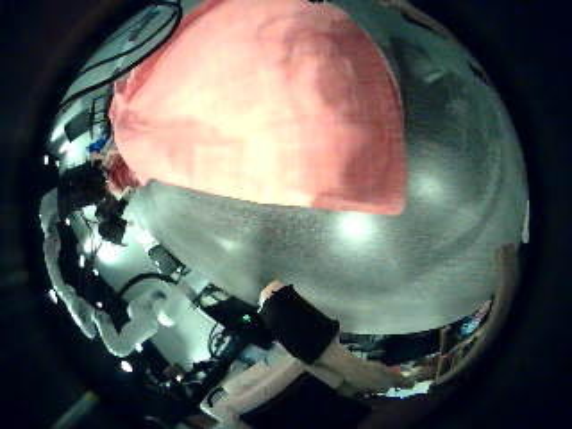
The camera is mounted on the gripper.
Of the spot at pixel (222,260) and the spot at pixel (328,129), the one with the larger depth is the spot at pixel (222,260).
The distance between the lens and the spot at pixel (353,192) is 85 mm.
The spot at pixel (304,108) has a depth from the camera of 72 mm.
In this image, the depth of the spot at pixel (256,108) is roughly 82 mm.
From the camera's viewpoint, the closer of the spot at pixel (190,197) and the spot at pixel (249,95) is the spot at pixel (249,95).
